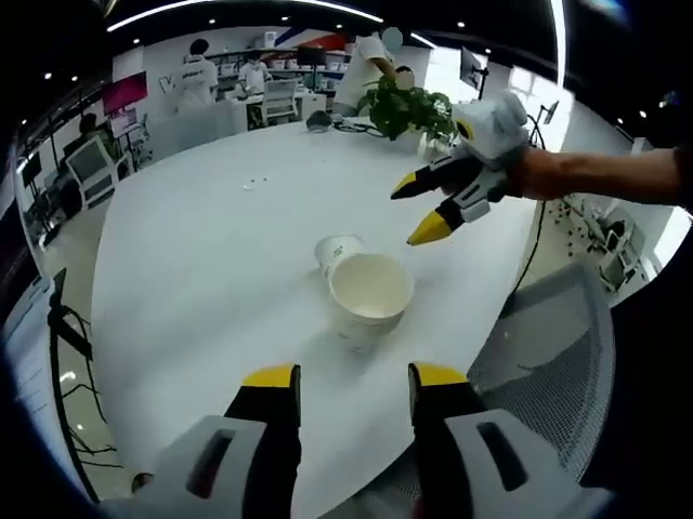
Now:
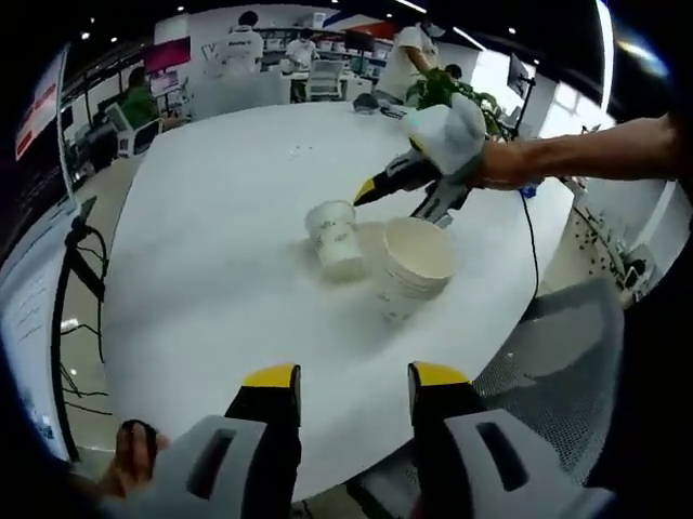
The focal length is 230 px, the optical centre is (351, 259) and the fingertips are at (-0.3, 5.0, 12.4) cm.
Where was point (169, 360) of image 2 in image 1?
[170, 408]
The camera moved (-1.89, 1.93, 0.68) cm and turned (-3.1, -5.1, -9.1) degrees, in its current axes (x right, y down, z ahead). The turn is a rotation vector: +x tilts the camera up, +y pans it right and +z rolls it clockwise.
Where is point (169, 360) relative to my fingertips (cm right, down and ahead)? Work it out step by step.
In image 1: (170, 408)
Lens distortion: too large to triangulate
Depth ≈ 18.4 cm
Right of the camera ≈ -21.2 cm
Down from the camera ≈ 11.9 cm
From the fingertips = (right, down, depth) - fingertips = (-21.2, 11.9, 18.4) - (-0.3, 5.0, 12.4) = (-20.9, 6.9, 6.0) cm
If I closed now, would that point be between the fingertips? no
